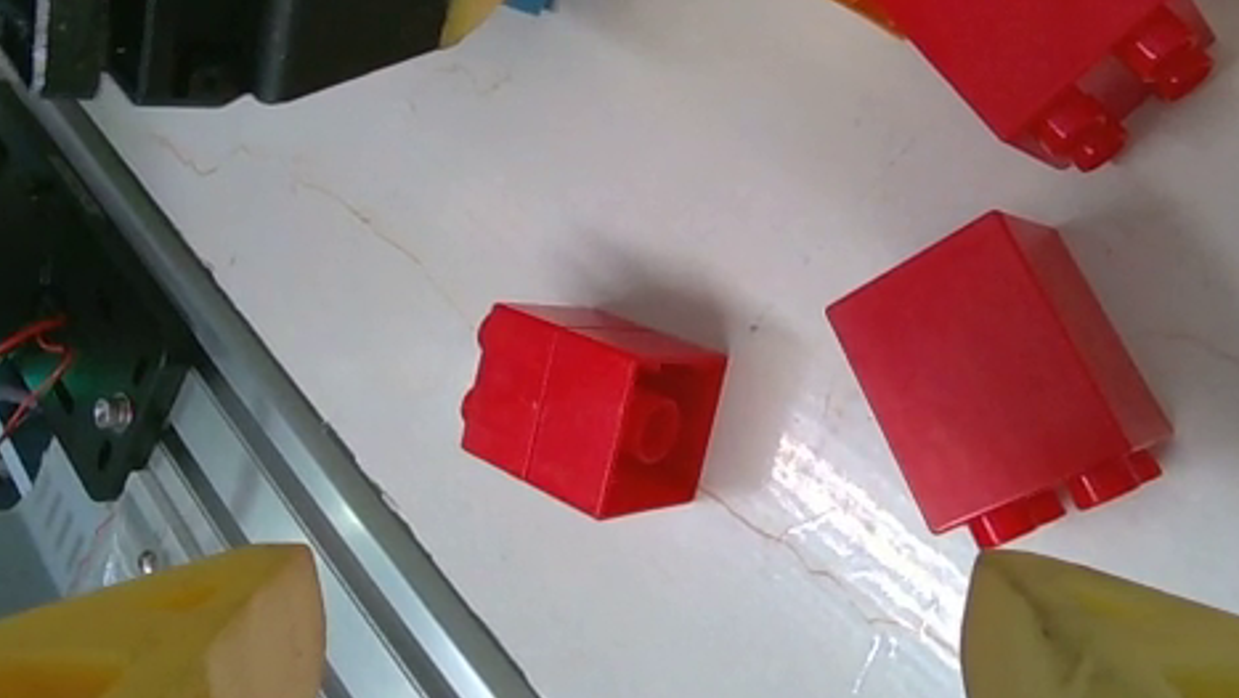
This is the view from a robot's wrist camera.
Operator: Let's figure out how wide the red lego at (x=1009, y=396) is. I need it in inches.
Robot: about 1.5in
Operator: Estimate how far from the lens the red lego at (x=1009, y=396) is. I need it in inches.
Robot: about 5.8in
